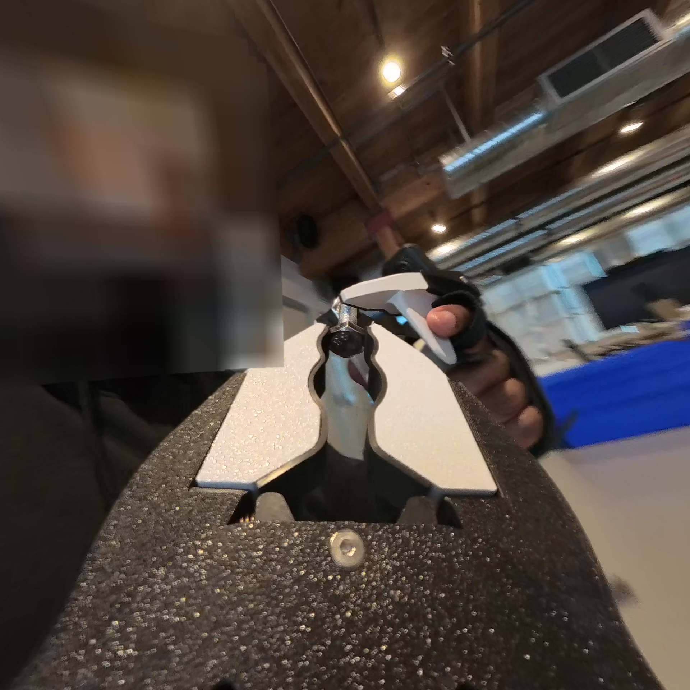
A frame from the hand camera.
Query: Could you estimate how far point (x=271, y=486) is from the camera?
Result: Approximately 6.5 centimetres.
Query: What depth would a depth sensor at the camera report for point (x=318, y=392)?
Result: Approximately 10.4 centimetres.
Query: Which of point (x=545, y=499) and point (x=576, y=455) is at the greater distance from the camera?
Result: Point (x=576, y=455).
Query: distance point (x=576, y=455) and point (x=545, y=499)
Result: Approximately 47.7 centimetres.
